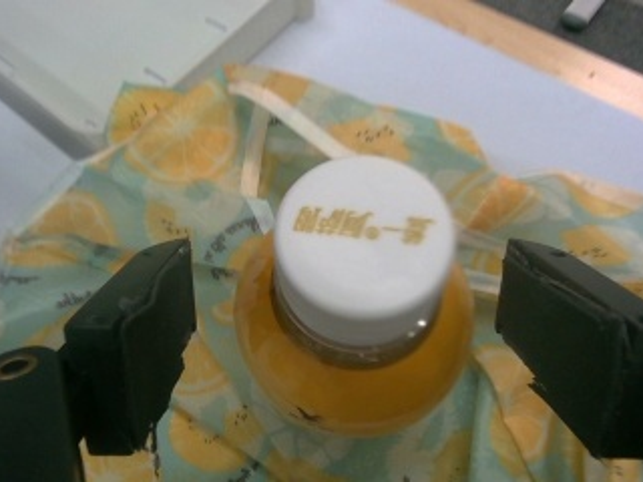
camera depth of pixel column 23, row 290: 7.0 in
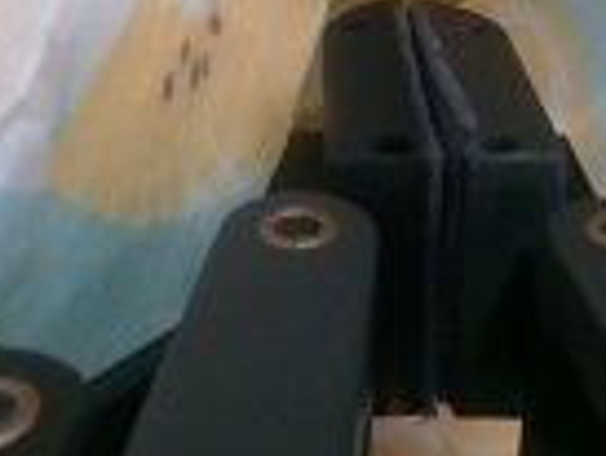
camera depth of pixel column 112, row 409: 2.6 in
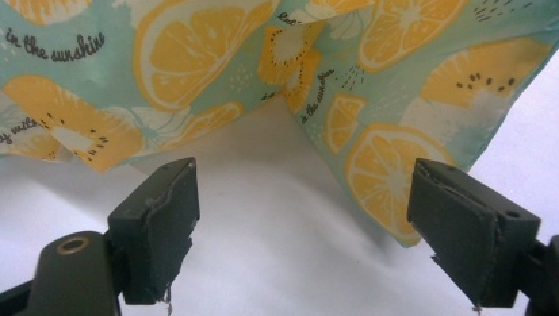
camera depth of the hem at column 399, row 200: 4.2 in
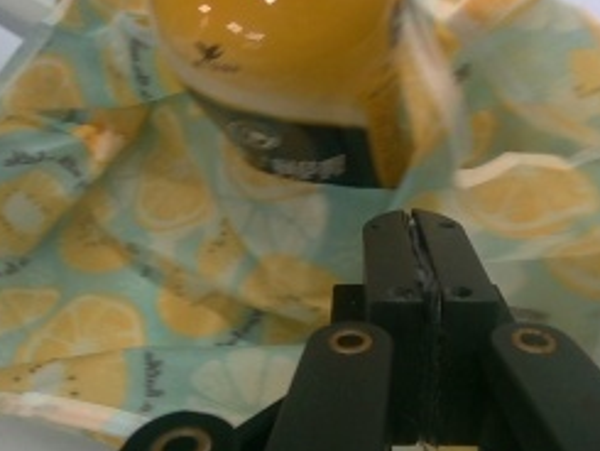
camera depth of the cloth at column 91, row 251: 8.8 in
